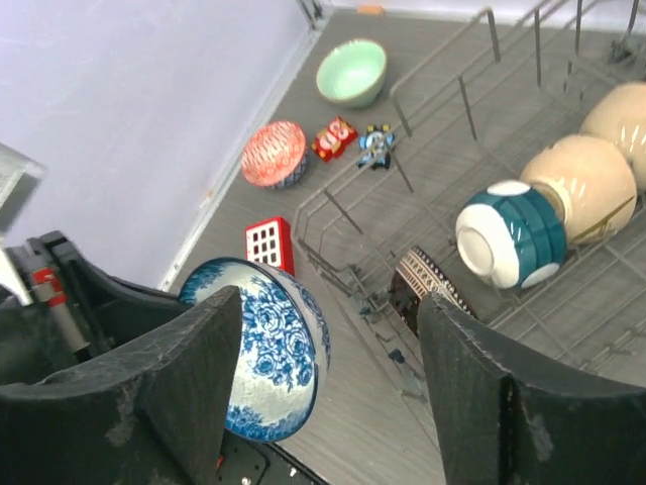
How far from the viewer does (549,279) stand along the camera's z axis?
0.50 m

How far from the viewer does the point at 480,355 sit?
88mm

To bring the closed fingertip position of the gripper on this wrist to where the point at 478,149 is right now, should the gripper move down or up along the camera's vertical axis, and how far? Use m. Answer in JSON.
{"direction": "up", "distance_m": 0.151}

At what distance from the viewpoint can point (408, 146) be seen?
2.155 ft

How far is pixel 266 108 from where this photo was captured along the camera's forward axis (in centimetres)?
82.7

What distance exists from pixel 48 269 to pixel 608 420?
9.65 inches

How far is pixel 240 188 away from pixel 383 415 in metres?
0.45

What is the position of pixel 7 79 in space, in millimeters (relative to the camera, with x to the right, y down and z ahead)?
(-391, -202, 552)

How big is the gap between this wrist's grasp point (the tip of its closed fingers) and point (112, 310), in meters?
0.17

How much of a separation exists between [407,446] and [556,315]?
0.23 m

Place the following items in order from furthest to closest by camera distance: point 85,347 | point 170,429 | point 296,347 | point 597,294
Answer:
point 597,294
point 296,347
point 85,347
point 170,429

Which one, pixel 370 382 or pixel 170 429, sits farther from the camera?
pixel 370 382

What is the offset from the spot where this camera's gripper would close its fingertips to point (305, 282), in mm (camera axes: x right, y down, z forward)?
(-27, 39, 495)

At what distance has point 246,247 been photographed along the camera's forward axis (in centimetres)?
71.5

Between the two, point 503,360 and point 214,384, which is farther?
point 214,384

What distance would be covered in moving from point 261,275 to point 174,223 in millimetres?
590

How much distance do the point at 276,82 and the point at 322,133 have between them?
20.7 centimetres

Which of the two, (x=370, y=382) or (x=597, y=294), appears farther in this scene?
(x=370, y=382)

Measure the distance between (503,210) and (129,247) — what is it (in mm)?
622

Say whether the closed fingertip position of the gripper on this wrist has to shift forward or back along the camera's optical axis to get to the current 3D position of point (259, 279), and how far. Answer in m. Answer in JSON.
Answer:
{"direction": "forward", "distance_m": 0.144}

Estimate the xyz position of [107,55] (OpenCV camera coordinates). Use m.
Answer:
(-0.309, -0.269, 0.636)

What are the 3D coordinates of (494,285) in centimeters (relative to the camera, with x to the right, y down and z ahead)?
(17.7, 4.4, 44.5)

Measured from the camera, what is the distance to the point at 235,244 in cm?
72.8

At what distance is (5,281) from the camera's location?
8.30 inches

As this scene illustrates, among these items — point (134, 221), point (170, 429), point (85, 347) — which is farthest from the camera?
point (134, 221)

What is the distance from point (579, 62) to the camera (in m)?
0.59

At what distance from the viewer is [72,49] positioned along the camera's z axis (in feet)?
1.96
